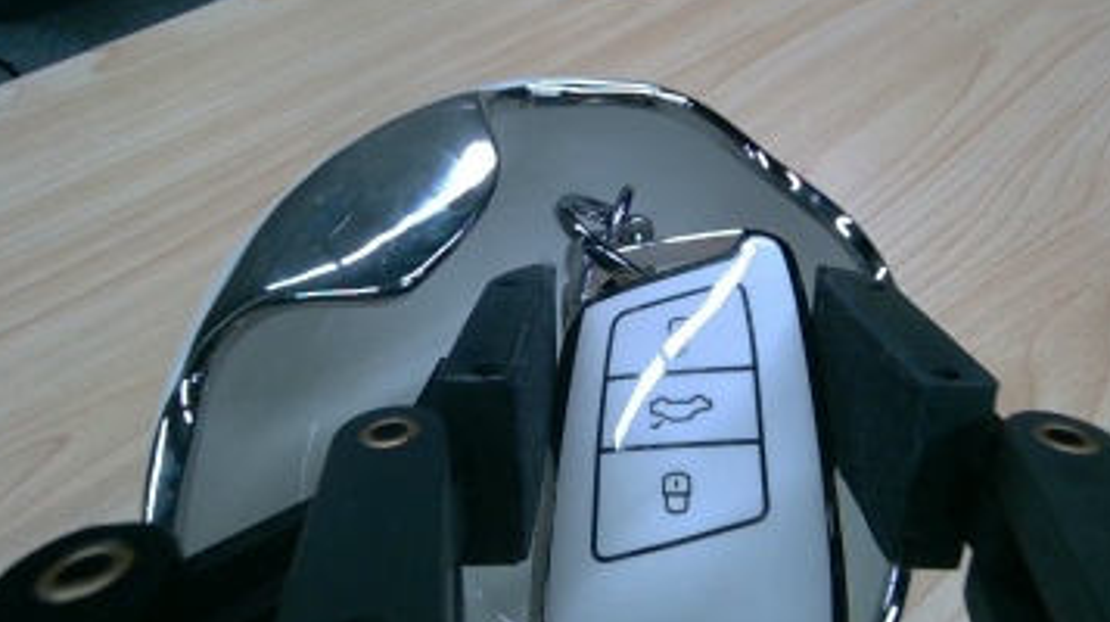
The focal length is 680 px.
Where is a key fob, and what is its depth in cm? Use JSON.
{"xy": [688, 564], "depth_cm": 7.6}
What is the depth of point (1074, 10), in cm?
30.0
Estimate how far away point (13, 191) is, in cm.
25.0
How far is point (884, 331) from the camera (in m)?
0.082
